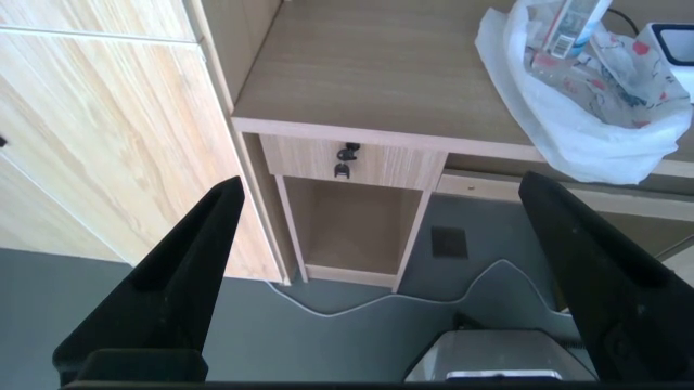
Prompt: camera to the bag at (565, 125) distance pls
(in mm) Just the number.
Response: 425

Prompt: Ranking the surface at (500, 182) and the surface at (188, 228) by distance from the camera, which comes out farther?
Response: surface at (500, 182)

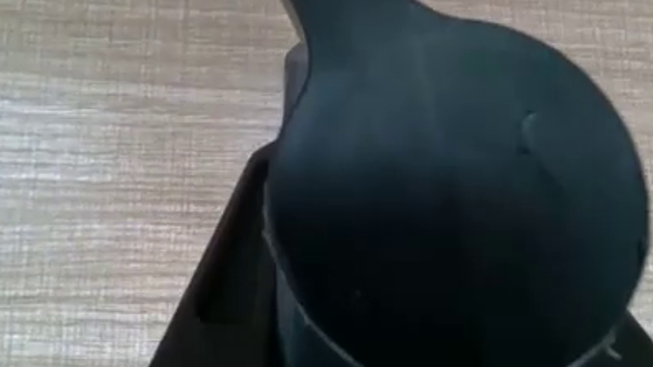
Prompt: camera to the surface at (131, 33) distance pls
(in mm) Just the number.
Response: 186

